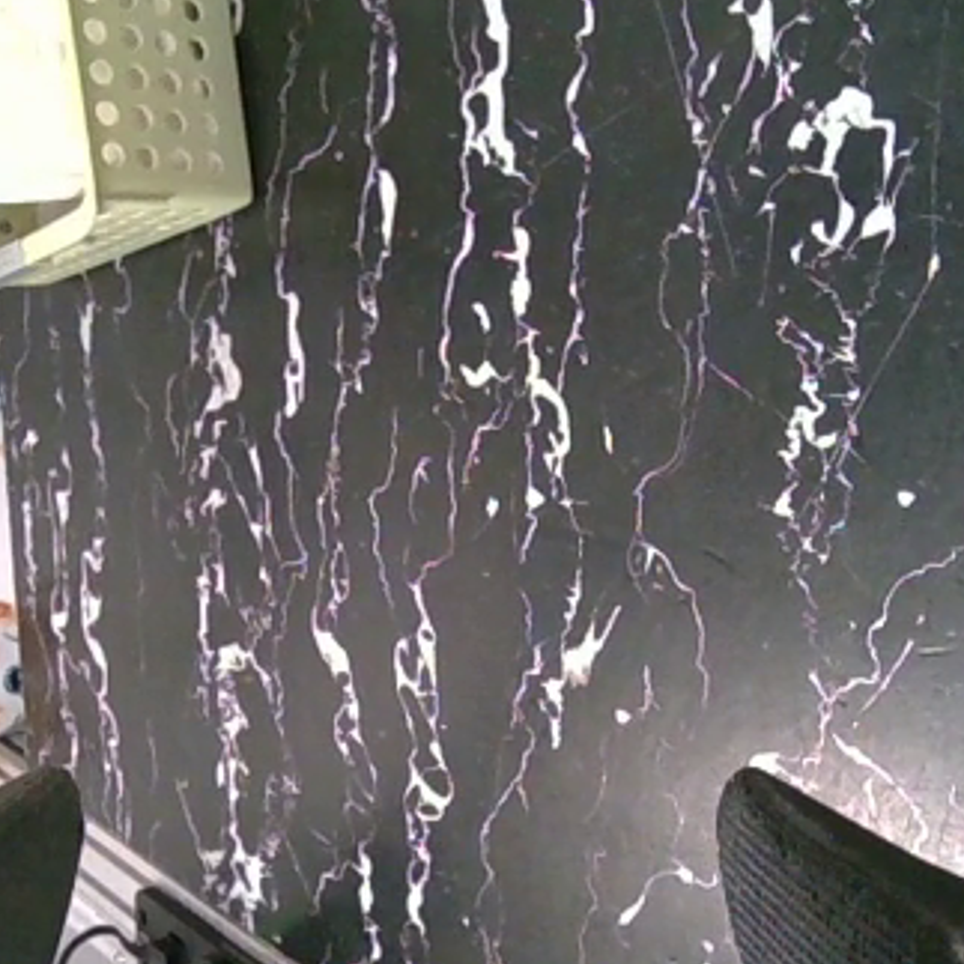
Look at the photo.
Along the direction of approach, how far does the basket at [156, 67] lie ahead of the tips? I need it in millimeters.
372 millimeters
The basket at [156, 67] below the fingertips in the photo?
no
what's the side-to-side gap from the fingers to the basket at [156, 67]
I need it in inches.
3.9 inches left
